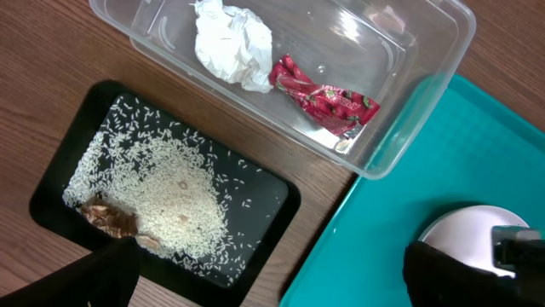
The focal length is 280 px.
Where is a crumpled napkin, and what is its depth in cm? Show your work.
Pixel: (231, 43)
Opposite edges: (195, 47), (271, 45)
Size in pixels = sqrt((271 - 195)^2 + (47 - 45)^2) = 76 px
Actual size: about 8.5 cm
Depth = focal length * actual size / size in pixels = 280 * 8.5 / 76 = 31.3 cm
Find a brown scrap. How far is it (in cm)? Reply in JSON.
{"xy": [111, 217], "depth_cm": 33.9}
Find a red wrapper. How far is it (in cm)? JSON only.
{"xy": [324, 95], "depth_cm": 31.7}
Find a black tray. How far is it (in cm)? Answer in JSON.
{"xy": [51, 188], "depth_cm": 34.1}
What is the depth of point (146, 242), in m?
0.355
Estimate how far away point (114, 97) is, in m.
0.336
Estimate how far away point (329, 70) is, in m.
0.351
